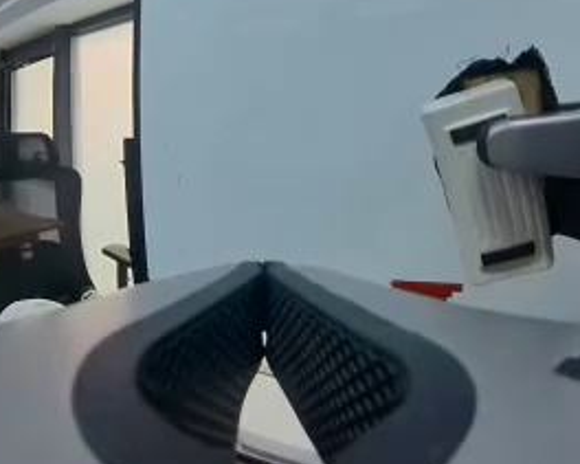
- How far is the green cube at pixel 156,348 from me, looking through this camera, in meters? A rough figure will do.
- No green cube in view, so I can't say.
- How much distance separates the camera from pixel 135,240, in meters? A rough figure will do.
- 0.70 m
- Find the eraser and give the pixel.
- 497,188
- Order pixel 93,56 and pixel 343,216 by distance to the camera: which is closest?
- pixel 343,216
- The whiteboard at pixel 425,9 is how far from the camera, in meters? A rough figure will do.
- 0.39 m
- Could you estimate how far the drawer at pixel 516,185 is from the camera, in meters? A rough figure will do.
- I don't see any drawer in this image.
